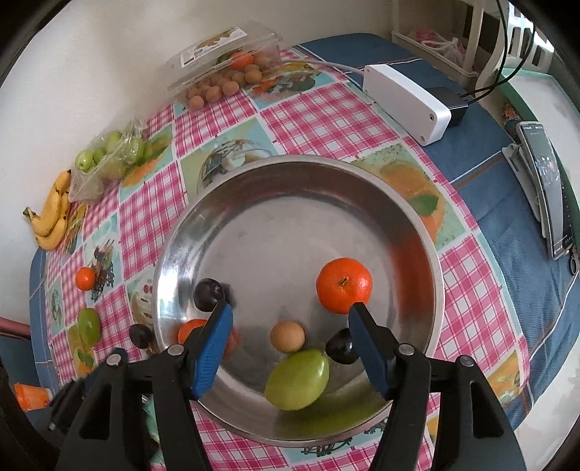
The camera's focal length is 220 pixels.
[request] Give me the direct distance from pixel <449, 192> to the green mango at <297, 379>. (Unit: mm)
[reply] 209
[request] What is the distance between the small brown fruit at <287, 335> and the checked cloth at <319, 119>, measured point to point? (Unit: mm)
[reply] 226
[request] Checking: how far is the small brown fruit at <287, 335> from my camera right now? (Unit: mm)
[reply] 154
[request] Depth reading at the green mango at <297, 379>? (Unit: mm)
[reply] 124
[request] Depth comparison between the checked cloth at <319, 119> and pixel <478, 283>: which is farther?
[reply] checked cloth at <319, 119>
